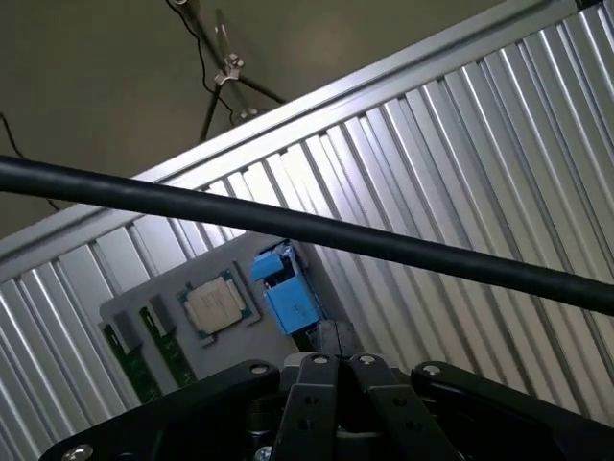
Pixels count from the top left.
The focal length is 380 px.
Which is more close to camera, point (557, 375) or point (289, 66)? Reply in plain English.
When point (557, 375) and point (289, 66) are compared by distance to the camera, the closer is point (557, 375).
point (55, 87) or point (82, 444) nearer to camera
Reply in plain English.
Checking point (55, 87) against point (82, 444), the one with less depth is point (82, 444).
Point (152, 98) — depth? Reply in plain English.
In camera coordinates, point (152, 98) has a depth of 1198 millimetres.
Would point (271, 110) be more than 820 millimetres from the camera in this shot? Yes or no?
No.
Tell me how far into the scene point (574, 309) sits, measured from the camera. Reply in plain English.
From the viewpoint of this photo, point (574, 309) is 360 millimetres away.
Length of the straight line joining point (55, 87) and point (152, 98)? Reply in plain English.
The straight-line distance between point (55, 87) and point (152, 98) is 322 millimetres.
